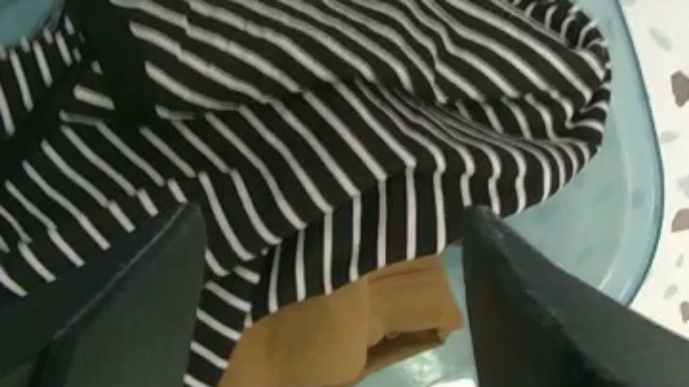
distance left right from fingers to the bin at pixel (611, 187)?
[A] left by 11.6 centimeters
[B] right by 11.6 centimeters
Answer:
B
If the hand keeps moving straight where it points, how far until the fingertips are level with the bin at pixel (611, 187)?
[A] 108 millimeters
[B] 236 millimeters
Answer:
A
